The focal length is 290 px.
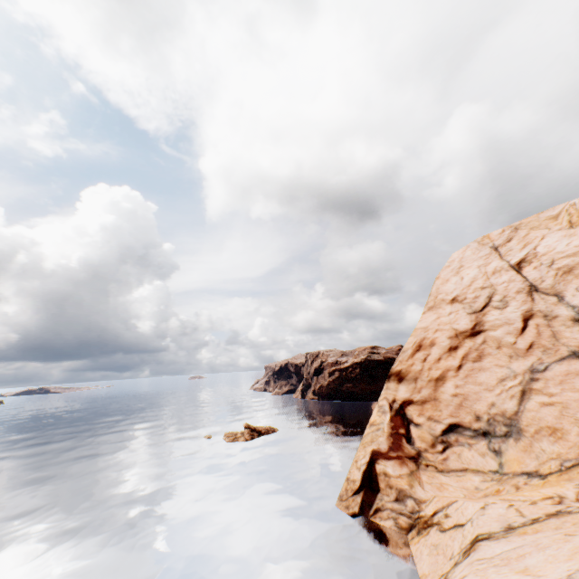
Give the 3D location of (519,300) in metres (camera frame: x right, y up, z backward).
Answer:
(23.50, -1.15, -29.55)

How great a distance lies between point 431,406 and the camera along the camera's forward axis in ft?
103

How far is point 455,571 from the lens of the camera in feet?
45.4

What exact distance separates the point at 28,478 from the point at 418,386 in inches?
2031

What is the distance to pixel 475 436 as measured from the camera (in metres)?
27.2

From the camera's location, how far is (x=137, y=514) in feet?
88.6

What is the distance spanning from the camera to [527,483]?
21.2 m

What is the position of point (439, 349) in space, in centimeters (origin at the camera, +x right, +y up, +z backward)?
(1739, -699, -3362)

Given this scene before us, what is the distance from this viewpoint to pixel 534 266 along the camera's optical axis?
2992 centimetres

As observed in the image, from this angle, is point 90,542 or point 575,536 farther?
point 90,542

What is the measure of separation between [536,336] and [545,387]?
5079mm

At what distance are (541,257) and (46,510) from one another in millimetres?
56143

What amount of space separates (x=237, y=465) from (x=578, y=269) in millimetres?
42923

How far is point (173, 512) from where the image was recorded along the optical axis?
26.9 meters

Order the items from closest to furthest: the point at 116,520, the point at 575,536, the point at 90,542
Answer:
the point at 575,536 < the point at 90,542 < the point at 116,520

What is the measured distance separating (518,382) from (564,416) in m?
4.27

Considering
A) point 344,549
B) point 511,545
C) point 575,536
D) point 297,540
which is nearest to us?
point 575,536

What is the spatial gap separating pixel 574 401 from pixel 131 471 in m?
48.2

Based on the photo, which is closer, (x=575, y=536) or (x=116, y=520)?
(x=575, y=536)

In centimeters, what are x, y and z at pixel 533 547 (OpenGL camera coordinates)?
(1016, -1076, -1206)

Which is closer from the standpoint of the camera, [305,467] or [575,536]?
[575,536]

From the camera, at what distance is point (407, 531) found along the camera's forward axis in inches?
854

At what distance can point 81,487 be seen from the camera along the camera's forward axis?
34250 mm
